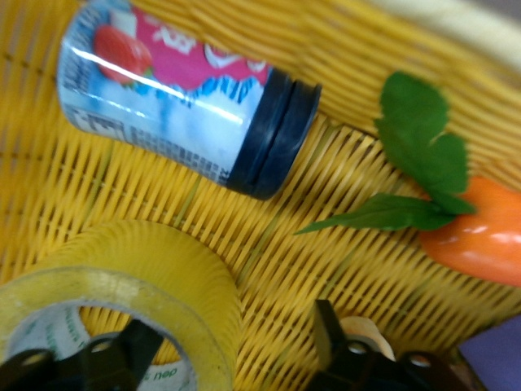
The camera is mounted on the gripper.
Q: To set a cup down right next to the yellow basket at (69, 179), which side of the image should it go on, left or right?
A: Left.
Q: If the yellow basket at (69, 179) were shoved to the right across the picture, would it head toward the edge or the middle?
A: The middle.
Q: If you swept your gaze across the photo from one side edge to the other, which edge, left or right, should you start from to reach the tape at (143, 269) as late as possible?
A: Right.
